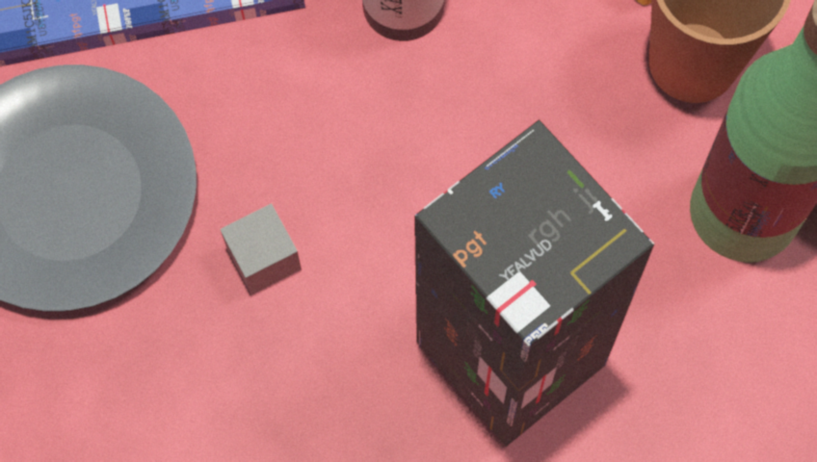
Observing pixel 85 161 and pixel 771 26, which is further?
pixel 85 161

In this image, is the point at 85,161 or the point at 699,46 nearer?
the point at 699,46

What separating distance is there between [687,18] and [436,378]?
0.816 ft

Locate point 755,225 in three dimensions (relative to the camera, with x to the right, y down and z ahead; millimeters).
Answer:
(175, -3, 823)

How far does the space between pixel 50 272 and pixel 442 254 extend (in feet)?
0.91

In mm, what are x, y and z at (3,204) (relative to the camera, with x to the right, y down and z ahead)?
(-220, -14, 886)

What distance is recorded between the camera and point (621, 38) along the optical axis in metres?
0.92

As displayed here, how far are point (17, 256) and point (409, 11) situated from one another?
0.25 m

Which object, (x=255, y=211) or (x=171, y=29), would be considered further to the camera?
(x=171, y=29)

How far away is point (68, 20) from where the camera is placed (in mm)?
908

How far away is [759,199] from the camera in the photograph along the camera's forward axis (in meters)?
0.79

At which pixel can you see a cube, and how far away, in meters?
[261,248], 0.849 meters

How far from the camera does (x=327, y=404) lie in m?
0.85

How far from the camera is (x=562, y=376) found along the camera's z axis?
0.79 metres

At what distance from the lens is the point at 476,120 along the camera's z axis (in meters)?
0.91

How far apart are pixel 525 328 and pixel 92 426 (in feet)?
0.95

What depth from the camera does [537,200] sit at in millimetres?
680

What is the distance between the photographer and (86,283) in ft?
2.83
